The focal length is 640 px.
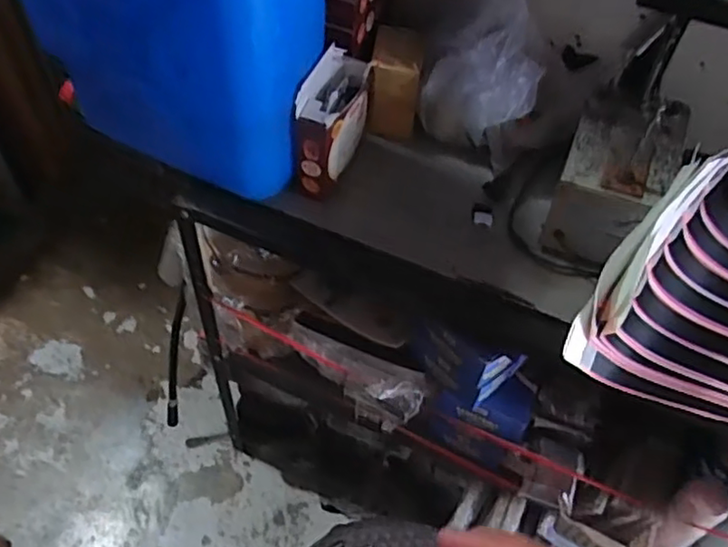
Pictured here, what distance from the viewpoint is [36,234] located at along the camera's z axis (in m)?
1.793

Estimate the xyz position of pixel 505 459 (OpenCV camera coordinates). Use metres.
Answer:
(0.218, 0.286, 0.979)

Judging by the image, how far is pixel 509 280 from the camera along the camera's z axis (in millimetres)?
738

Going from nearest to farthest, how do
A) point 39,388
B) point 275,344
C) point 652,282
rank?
point 652,282, point 275,344, point 39,388

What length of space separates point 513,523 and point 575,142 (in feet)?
1.968

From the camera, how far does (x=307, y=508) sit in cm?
131.9

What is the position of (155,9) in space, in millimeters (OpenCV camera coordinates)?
(-199, -251, 607)

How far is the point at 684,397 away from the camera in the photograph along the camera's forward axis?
671mm

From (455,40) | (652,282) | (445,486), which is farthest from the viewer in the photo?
(445,486)

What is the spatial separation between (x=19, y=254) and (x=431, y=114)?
1398 millimetres

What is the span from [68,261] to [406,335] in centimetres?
128.1

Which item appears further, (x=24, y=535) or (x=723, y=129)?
(x=24, y=535)

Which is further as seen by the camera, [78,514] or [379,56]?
[78,514]

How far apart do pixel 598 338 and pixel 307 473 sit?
83.9 cm

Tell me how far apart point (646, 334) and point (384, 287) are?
0.347m

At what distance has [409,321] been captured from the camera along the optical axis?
0.875 meters

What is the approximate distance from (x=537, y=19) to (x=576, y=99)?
11.1 centimetres

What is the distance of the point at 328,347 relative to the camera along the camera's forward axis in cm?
92.9

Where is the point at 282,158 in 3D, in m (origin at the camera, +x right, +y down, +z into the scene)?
(-0.097, -0.137, 0.758)

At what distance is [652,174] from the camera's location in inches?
27.05

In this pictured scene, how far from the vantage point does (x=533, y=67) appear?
775 mm

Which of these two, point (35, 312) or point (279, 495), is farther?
point (35, 312)

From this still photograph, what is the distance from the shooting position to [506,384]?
35.21 inches
